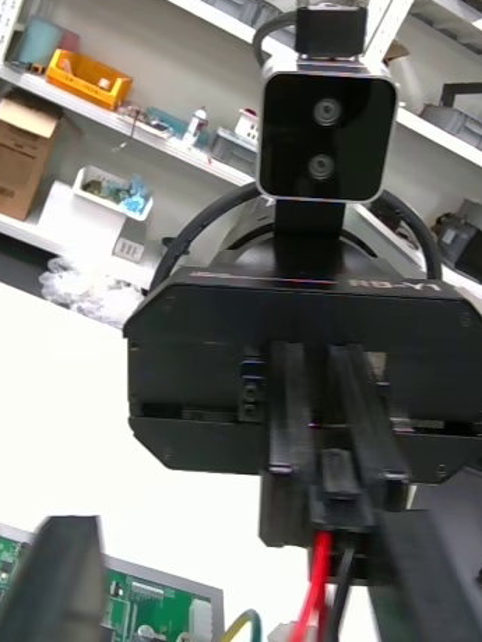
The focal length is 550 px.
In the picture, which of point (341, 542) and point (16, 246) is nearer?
point (341, 542)

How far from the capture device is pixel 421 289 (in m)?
0.169

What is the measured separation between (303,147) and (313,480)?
10.3 cm

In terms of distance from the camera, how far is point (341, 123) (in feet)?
0.537

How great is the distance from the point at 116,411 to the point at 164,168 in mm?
2269

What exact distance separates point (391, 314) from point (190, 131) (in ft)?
8.438

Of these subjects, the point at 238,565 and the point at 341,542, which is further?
the point at 238,565

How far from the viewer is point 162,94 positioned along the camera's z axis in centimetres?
274.5

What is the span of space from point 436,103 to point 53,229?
2121 mm

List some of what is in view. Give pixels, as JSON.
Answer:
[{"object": "wires", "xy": [319, 593]}]

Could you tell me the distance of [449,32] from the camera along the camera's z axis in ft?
8.808

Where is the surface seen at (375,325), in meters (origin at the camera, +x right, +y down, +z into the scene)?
(0.041, 0.001, 0.168)

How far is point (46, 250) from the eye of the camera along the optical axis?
281.1cm

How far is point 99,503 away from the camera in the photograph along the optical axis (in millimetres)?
618

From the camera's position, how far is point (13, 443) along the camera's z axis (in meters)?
0.634

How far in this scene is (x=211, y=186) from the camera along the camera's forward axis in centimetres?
290.0

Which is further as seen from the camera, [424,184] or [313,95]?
[424,184]

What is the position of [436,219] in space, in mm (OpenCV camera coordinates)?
(1162, -605, 3199)
